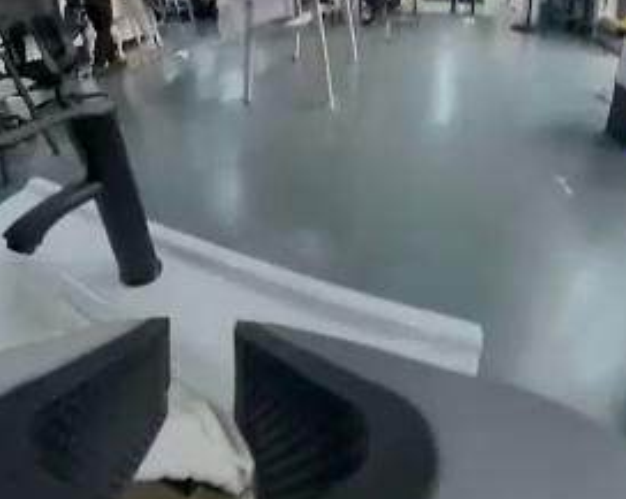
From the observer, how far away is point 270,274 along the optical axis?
0.327 metres

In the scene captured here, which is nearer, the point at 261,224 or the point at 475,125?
the point at 261,224

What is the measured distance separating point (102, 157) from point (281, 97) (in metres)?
1.931

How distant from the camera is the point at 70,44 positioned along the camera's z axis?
1430 millimetres

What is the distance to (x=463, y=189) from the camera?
1287 millimetres

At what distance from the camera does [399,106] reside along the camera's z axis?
183.7 cm

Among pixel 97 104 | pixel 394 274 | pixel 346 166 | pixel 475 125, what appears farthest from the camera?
pixel 475 125

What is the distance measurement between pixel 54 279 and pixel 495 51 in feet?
11.644

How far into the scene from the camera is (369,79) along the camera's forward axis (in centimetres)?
217.7

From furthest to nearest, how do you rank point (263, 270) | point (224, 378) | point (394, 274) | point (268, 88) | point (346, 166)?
point (268, 88)
point (346, 166)
point (394, 274)
point (263, 270)
point (224, 378)

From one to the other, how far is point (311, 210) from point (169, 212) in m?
0.502

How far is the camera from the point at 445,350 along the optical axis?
0.932 feet

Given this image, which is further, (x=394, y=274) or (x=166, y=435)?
(x=394, y=274)

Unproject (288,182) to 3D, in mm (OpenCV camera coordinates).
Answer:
(-85, -247, 1309)

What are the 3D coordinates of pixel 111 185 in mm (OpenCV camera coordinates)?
(-156, -46, 239)

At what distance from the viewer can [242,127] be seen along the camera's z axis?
1.664 meters

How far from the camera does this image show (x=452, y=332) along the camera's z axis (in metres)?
0.287

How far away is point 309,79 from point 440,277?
1.727 meters

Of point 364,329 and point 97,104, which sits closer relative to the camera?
point 97,104

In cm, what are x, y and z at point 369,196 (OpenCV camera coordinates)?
(20.1, -17.9, 125.4)

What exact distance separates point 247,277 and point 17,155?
2.004 m

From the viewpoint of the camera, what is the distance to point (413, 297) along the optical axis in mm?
955

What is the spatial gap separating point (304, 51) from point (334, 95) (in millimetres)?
1191
